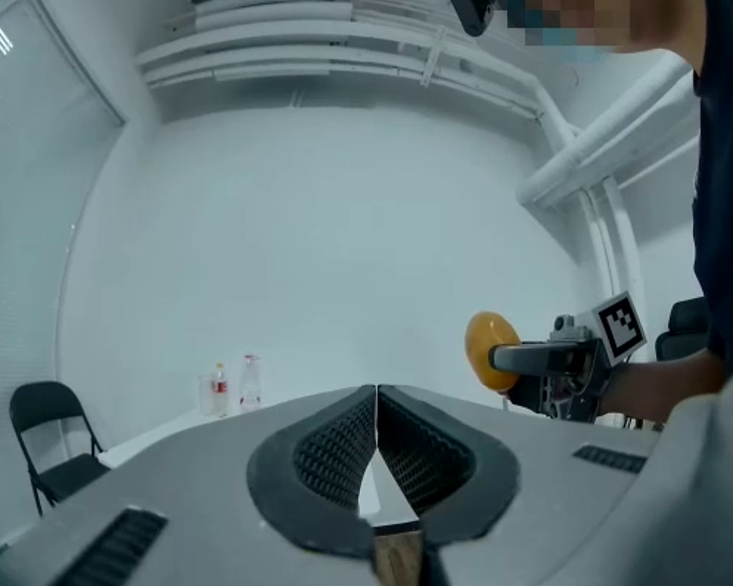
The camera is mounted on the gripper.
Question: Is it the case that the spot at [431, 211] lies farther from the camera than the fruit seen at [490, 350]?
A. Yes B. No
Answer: A.

